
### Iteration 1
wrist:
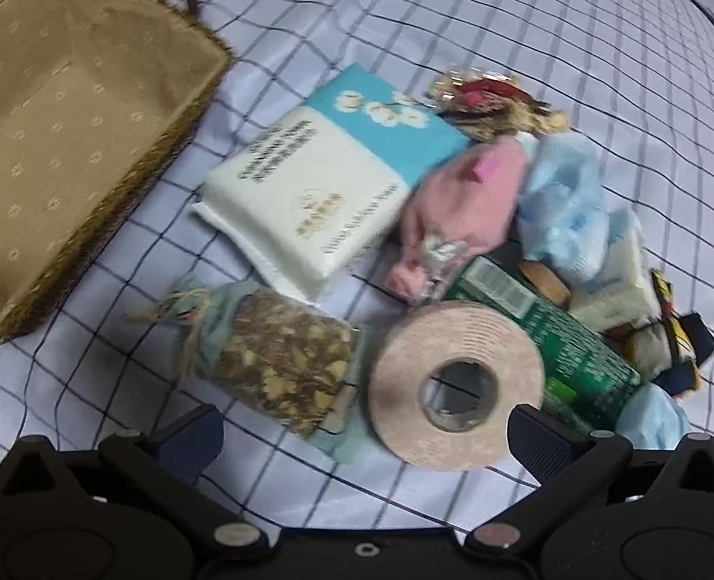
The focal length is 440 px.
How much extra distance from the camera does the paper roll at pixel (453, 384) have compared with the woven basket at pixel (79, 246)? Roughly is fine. 7 centimetres
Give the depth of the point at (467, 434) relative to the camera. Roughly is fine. 21 centimetres

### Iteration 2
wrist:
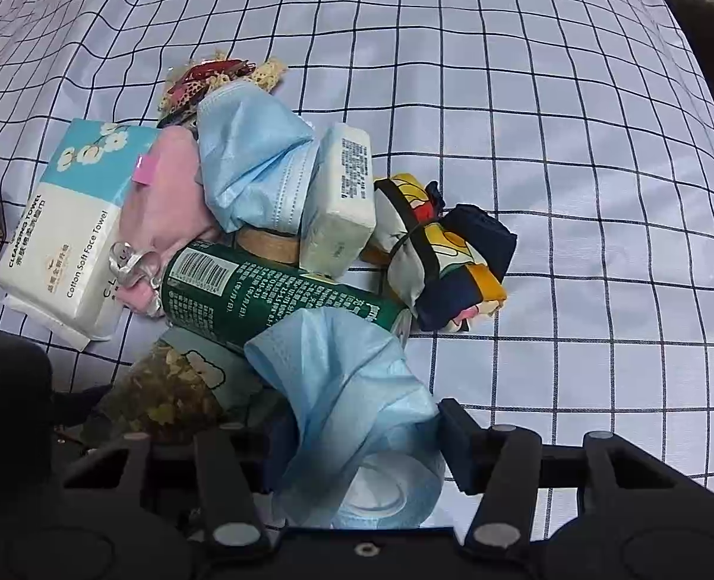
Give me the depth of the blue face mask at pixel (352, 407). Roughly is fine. 12 centimetres
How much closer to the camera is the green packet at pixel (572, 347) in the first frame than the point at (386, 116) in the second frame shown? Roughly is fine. 7 centimetres
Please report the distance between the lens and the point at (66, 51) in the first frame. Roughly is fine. 25 centimetres

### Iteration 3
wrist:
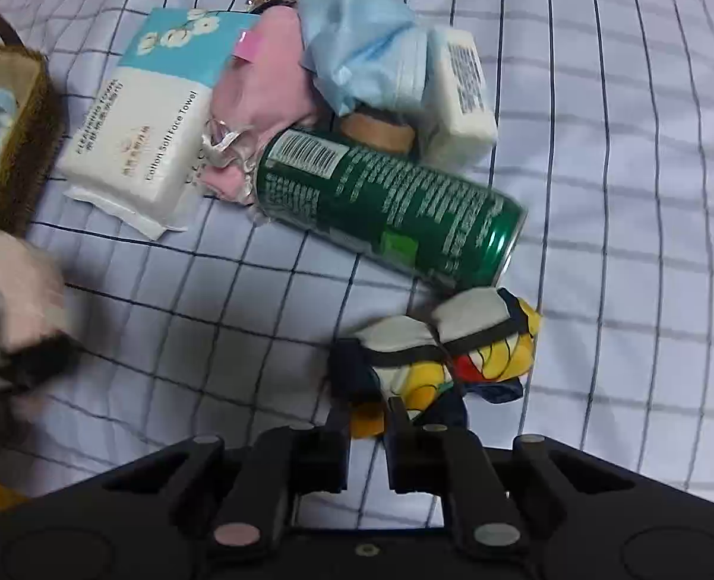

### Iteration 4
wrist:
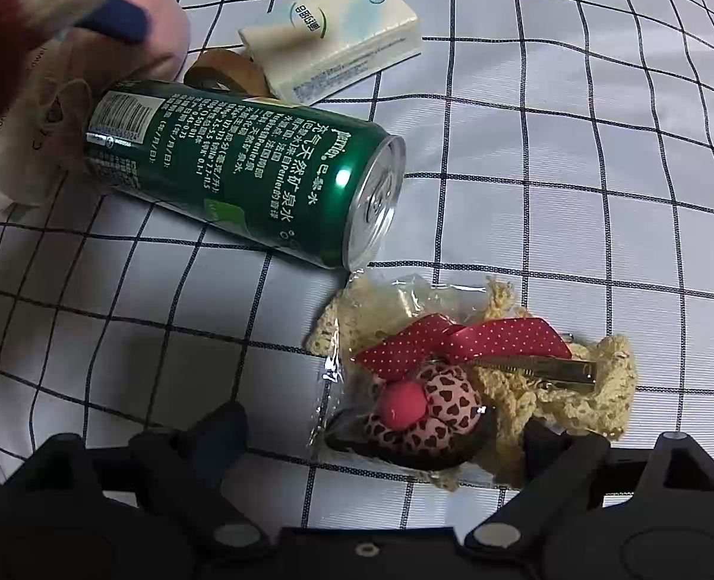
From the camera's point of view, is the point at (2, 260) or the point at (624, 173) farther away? The point at (2, 260)
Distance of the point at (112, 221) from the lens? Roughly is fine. 16 centimetres
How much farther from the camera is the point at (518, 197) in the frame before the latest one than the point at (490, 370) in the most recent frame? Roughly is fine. 11 centimetres
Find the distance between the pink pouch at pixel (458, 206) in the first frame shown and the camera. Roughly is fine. 23 centimetres
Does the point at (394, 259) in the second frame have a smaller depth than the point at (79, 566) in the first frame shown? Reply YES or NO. NO
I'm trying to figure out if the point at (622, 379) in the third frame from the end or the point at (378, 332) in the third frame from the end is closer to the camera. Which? The point at (378, 332) in the third frame from the end
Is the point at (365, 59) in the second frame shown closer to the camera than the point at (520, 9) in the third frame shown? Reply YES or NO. NO
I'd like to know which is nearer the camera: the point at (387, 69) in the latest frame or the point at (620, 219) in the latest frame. The point at (620, 219) in the latest frame
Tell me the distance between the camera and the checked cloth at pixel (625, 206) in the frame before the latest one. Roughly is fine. 21 centimetres
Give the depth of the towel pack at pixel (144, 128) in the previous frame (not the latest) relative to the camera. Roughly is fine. 22 centimetres
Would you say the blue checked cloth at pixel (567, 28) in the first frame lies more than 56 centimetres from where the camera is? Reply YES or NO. NO
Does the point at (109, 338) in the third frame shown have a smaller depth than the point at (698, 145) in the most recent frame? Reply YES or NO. NO
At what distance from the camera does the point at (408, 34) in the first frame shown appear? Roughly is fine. 33 centimetres
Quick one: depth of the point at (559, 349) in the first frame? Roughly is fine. 22 centimetres
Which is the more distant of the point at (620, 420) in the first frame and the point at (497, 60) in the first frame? The point at (497, 60) in the first frame
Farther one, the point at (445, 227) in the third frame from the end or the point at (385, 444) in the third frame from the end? The point at (445, 227) in the third frame from the end
